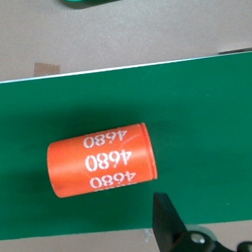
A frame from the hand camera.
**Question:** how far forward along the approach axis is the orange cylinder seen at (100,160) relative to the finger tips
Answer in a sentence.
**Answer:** Projected onto the approach axis, the distance from the fingertips to the orange cylinder seen at (100,160) comes to 0.025 m.

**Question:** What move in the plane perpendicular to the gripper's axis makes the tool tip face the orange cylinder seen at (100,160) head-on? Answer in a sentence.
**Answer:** Centering the claw on the orange cylinder seen at (100,160) means moving it 0.016 m to the right and 0.016 m up.

